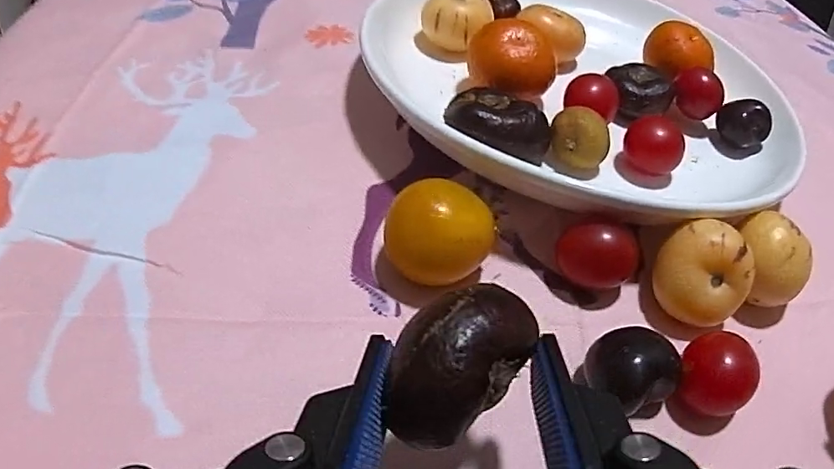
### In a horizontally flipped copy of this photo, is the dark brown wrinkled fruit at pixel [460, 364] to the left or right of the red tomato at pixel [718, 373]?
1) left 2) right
2

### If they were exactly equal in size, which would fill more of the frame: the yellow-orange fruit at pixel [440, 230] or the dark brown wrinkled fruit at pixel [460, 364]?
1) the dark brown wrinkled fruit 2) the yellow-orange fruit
1

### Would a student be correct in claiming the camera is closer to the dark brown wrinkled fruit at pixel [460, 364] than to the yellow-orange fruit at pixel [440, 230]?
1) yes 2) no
1

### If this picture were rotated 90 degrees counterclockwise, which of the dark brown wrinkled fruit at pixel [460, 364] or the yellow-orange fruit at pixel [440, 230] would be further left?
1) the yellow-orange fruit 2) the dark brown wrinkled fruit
1

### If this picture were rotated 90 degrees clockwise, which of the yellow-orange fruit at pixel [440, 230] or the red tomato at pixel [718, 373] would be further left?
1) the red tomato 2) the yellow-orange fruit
1

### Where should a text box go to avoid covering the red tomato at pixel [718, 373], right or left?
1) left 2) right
1

